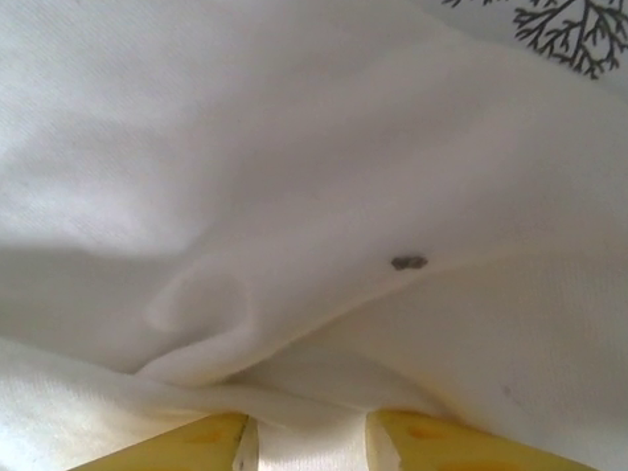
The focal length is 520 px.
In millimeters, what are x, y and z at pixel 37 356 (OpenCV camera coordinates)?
(-53, 23, 98)

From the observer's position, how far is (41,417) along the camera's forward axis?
100 mm

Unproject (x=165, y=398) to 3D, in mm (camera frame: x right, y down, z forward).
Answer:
(-27, 30, 95)

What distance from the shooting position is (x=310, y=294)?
8.4 centimetres

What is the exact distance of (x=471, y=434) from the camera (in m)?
0.08

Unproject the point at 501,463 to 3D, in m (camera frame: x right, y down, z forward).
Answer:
(0.026, 0.031, 0.070)

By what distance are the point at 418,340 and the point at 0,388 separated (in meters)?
0.08

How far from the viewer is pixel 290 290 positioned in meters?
0.08

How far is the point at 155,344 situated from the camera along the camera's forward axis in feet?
0.31

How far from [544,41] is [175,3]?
0.173ft

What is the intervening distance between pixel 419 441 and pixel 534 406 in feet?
0.08

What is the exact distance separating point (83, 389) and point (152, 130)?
0.05 meters

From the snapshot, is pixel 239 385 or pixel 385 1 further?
pixel 239 385

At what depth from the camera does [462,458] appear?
0.07 meters

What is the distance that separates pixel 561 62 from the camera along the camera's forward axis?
6.8cm

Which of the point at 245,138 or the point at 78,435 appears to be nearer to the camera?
the point at 245,138

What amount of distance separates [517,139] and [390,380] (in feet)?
0.15

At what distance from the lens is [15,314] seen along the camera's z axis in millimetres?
97

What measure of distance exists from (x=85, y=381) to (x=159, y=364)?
16 mm

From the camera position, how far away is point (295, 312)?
0.09 metres
